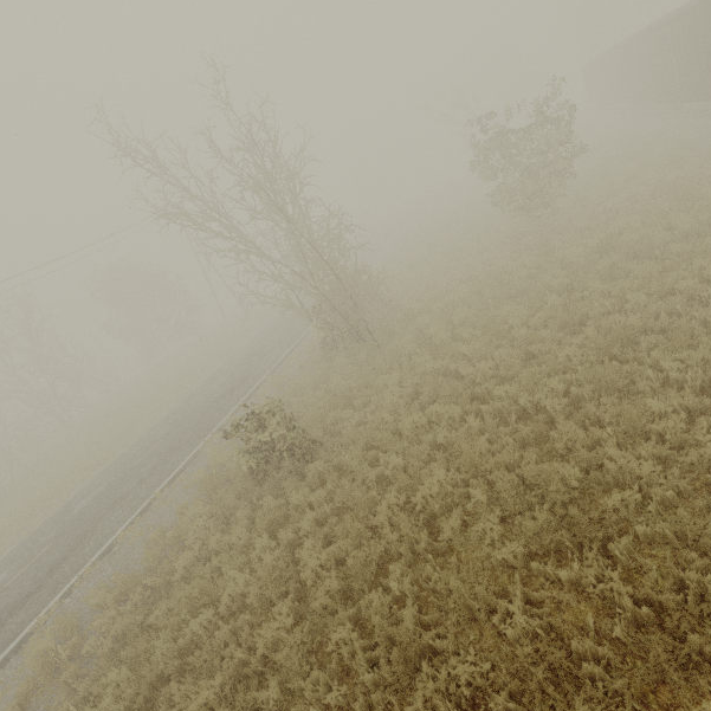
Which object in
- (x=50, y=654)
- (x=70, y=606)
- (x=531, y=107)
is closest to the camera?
(x=50, y=654)

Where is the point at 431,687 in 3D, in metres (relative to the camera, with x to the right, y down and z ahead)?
(0.85, 3.75, 4.39)

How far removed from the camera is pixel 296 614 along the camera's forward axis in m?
6.65

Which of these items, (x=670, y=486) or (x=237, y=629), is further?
(x=237, y=629)

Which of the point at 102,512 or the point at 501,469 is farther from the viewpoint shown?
the point at 102,512

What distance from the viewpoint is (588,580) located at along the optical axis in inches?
190

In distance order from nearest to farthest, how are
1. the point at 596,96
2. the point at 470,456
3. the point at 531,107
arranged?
the point at 470,456, the point at 596,96, the point at 531,107

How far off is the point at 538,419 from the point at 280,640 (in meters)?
6.10

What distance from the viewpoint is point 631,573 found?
4.93 metres

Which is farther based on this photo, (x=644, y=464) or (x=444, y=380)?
(x=444, y=380)

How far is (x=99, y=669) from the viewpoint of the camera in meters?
7.71

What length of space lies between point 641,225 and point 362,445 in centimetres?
1209

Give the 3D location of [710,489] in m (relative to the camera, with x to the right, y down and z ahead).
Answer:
(4.85, 1.82, 5.31)

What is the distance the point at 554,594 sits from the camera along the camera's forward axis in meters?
5.09

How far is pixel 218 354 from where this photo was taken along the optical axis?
28306mm

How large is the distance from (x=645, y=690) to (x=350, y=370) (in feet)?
35.6

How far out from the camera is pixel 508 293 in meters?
12.7

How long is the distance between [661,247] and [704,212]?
5.42ft

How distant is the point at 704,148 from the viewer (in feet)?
51.4

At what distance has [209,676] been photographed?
6240mm

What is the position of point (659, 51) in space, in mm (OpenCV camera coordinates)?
(15616, -15656, 19378)

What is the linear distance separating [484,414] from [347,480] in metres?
3.49
